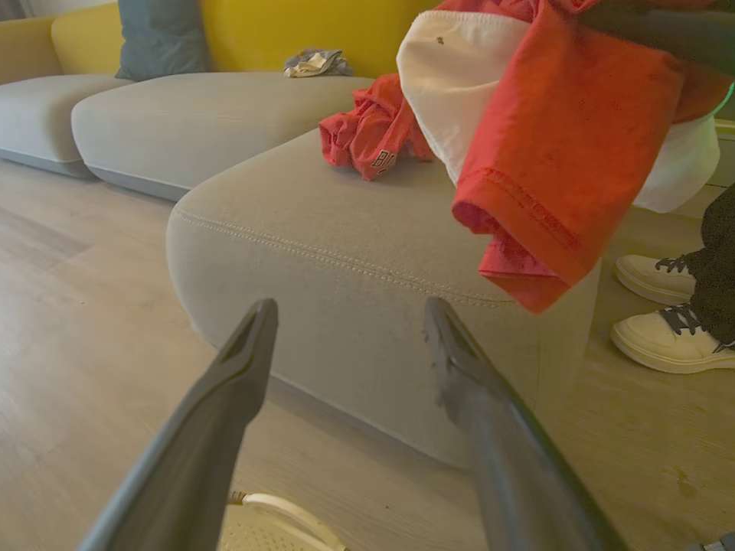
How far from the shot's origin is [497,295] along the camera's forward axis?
1.108 feet

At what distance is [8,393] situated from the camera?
68.3cm

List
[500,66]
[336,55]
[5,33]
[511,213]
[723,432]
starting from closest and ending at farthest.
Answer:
[511,213] < [500,66] < [723,432] < [336,55] < [5,33]

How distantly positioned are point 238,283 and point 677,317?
745 mm

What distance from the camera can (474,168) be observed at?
160 mm

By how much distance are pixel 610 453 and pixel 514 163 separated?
59.3 cm

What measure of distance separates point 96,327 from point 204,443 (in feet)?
3.13

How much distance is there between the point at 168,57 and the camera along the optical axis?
141.5 centimetres

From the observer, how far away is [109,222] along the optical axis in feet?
4.01

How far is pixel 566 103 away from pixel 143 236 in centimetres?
124.8

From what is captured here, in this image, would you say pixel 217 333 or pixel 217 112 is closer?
pixel 217 333

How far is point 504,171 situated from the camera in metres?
0.15

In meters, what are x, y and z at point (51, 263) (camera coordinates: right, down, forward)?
(-0.908, -0.033, 1.040)

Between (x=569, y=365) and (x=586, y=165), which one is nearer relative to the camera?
(x=586, y=165)

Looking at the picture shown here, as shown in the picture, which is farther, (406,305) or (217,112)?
(217,112)

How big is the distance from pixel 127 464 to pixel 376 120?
1.999 feet

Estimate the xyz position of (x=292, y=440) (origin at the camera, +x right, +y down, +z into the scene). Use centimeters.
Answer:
(-11.9, 26.0, 59.3)

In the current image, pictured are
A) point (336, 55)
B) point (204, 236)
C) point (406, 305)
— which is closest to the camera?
point (406, 305)

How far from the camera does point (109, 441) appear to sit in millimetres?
601

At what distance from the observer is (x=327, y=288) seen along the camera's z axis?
40.2 centimetres

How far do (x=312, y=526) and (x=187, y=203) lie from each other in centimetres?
42.4

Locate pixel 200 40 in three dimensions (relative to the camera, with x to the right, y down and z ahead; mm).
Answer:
(-655, -922, 1416)

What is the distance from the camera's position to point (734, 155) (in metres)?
1.18
